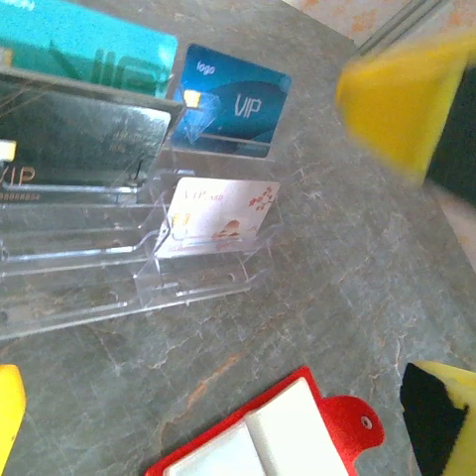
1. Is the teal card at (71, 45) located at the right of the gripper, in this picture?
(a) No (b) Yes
(a) No
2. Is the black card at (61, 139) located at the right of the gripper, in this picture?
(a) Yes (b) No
(b) No
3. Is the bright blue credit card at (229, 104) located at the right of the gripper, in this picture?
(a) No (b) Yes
(b) Yes
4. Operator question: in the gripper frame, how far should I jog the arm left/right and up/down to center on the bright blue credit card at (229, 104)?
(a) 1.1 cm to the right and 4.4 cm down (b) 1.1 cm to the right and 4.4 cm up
(b) 1.1 cm to the right and 4.4 cm up
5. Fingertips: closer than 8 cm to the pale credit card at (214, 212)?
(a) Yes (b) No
(b) No
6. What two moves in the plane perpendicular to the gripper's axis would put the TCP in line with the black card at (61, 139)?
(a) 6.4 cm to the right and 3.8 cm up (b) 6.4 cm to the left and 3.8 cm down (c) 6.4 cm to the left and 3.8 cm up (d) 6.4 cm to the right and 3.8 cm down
(c) 6.4 cm to the left and 3.8 cm up
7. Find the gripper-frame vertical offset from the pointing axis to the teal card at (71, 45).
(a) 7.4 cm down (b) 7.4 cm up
(b) 7.4 cm up
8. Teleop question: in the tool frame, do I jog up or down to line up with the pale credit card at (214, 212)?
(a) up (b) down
(b) down
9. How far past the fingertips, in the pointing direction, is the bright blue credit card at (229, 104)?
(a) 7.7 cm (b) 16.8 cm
(b) 16.8 cm
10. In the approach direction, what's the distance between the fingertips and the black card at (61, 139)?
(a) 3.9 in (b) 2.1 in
(a) 3.9 in
